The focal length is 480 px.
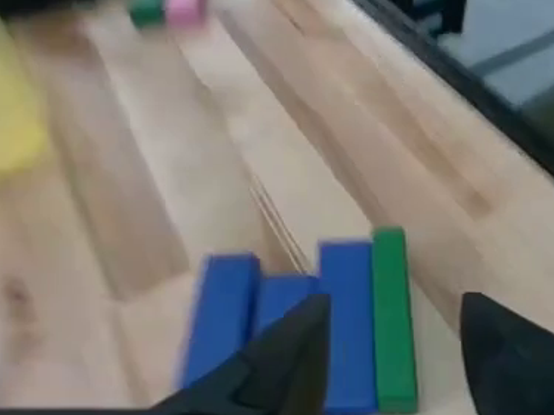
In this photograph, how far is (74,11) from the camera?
1.413 feet

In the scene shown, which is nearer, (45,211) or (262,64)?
(45,211)

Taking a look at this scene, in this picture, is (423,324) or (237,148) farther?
(237,148)

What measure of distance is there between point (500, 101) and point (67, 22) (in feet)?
1.118

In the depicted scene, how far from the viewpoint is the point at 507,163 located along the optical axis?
250 millimetres

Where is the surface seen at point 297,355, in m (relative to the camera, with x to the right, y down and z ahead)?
(0.003, 0.023, 0.073)

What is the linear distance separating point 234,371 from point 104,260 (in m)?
0.206

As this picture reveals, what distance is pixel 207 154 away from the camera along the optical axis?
295 millimetres

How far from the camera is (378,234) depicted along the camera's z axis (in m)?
0.212

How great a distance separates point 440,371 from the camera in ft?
0.616

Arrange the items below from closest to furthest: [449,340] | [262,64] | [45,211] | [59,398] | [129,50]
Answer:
[449,340]
[59,398]
[45,211]
[262,64]
[129,50]

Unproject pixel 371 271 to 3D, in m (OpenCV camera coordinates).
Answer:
(0.042, 0.028, 0.207)

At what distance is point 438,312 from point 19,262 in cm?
21.4

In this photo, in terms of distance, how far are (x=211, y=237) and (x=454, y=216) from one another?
12.5cm

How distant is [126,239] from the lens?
0.266 m

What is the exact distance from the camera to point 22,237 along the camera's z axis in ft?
0.919

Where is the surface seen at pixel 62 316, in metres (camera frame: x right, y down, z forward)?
(-0.099, 0.052, 0.242)

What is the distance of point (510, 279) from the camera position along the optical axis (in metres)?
0.206

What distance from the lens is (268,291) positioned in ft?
0.694

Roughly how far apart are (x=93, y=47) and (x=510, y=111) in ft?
0.997

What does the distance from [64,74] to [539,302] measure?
0.347m

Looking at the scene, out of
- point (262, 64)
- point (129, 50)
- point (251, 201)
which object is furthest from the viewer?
point (129, 50)

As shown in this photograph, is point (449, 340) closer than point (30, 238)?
Yes
